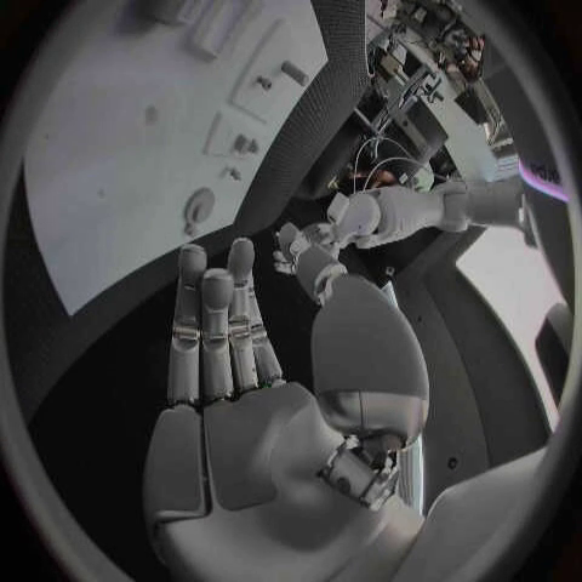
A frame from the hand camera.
Question: Depth of the spot at (395, 283) from the viewer?
Answer: 278.7 centimeters, roughly.

Question: Depth ordering question: the spot at (257, 216) in front of the spot at (229, 142) relative to the camera?
Answer: No

Question: what is distance of the spot at (369, 211) to the camera
Answer: Around 30.7 centimeters.

Question: quick q: the spot at (346, 150) under 50 centimeters from the cam?
Answer: No

Question: what's the gap in depth from the spot at (210, 165) to the spot at (408, 280)
Answer: Around 228.9 centimeters deeper.

Question: Estimate the true distance between the spot at (408, 280) and the spot at (229, 142).
Answer: Approximately 326.0 centimeters.

